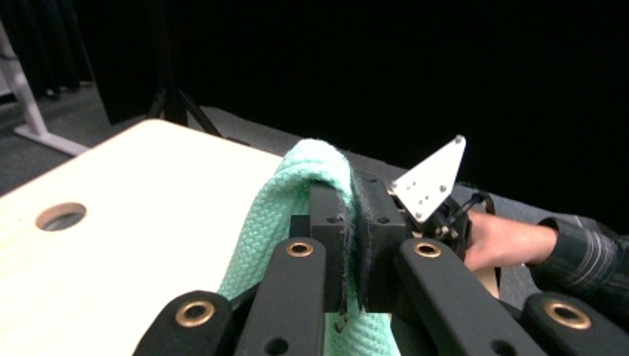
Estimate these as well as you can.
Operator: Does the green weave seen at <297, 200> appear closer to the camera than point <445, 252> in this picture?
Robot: No
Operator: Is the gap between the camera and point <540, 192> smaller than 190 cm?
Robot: Yes
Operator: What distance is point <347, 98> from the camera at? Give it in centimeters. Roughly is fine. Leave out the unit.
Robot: 132
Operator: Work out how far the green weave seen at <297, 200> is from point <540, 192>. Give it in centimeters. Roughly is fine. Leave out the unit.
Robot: 141
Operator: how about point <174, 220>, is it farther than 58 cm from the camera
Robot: No
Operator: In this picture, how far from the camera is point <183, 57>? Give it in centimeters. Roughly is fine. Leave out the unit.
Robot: 151
